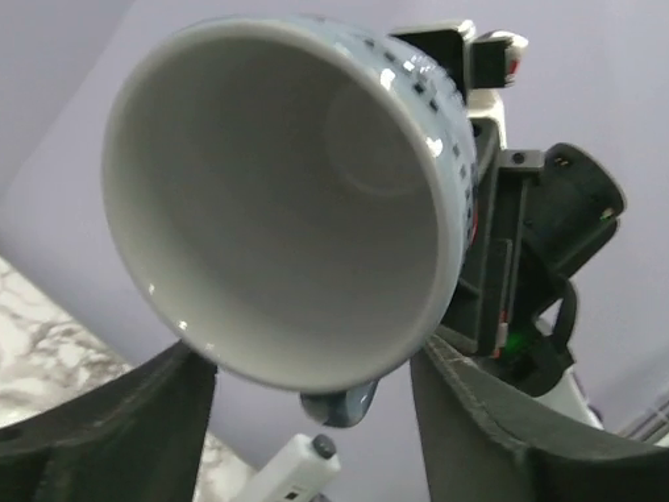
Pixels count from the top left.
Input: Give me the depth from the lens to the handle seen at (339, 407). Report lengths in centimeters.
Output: Looks like 12.4 centimeters.
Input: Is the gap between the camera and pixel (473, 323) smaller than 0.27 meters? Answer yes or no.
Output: yes
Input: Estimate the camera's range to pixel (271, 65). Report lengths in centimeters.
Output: Maybe 11.0 centimeters.
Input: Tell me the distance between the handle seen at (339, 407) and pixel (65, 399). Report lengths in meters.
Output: Looks like 0.695 meters.
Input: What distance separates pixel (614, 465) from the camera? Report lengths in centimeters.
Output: Roughly 4.2 centimeters from the viewpoint.
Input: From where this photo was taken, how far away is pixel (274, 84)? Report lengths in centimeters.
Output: Roughly 11.8 centimeters from the viewpoint.
